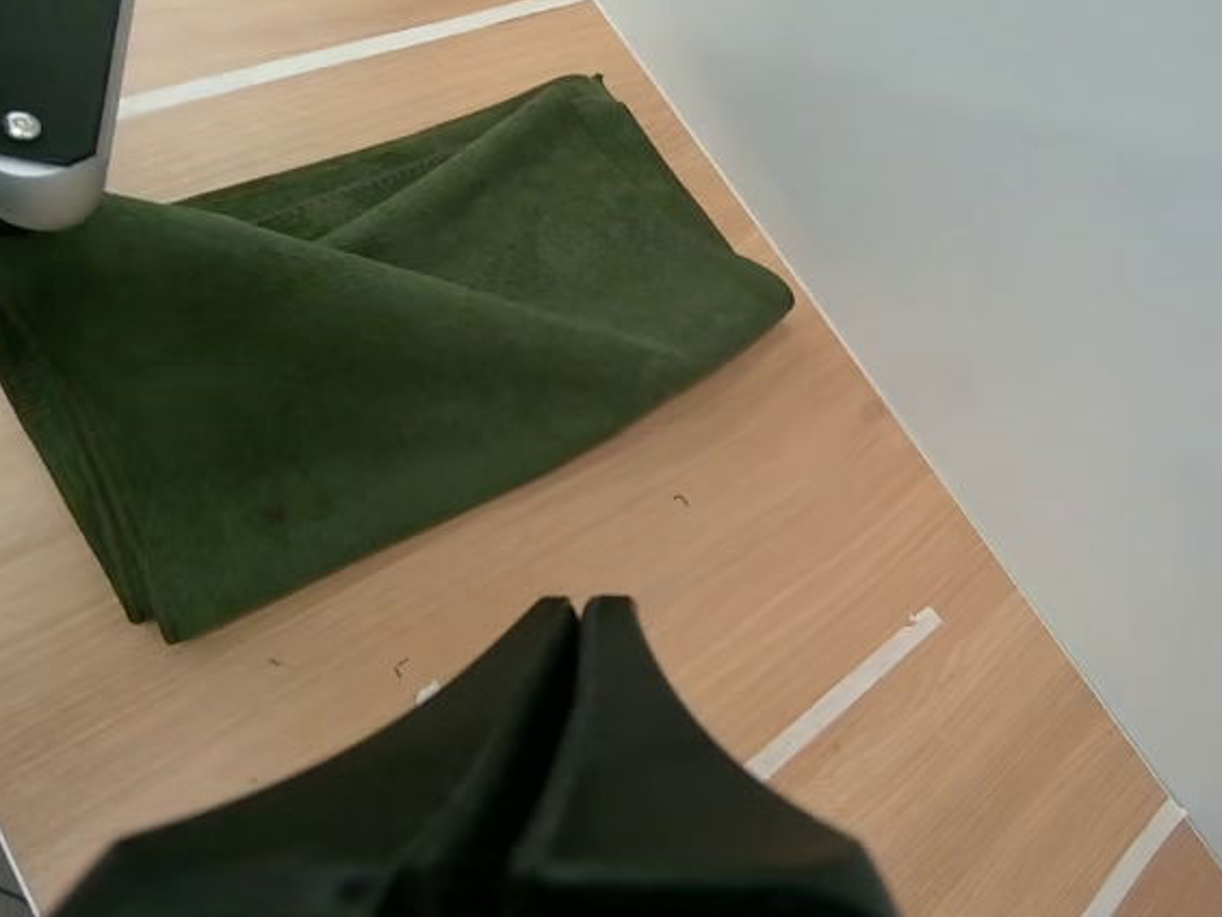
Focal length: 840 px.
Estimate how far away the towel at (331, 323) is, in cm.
42.1
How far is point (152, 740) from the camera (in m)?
0.32
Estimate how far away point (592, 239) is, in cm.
46.6
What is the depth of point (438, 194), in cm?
43.7
